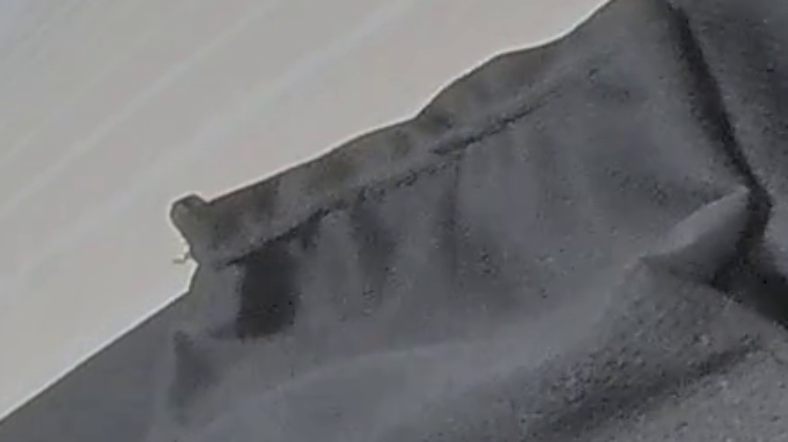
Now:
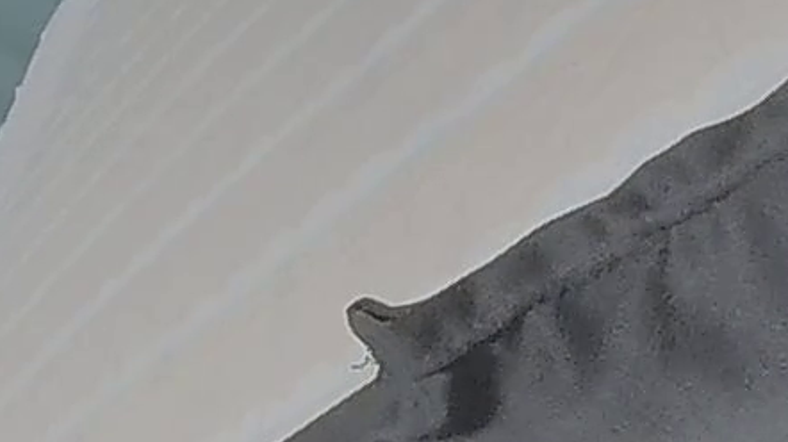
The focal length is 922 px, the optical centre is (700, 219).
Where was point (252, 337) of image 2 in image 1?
[125, 244]
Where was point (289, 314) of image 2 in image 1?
[158, 224]
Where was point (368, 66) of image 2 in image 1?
out of view
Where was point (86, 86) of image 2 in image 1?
[45, 8]
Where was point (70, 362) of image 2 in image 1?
out of view
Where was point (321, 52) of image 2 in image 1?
out of view
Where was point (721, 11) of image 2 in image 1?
out of view
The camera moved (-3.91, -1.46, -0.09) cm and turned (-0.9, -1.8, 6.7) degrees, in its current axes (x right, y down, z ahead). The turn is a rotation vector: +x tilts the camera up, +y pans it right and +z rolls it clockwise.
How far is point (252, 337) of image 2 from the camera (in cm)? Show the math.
Same point in image 1: (125, 244)
Lens distortion: too large to triangulate
Depth ~ 32.2 cm
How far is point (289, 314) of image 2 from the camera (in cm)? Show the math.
Same point in image 1: (158, 224)
Lens distortion: too large to triangulate
Depth ~ 31.4 cm
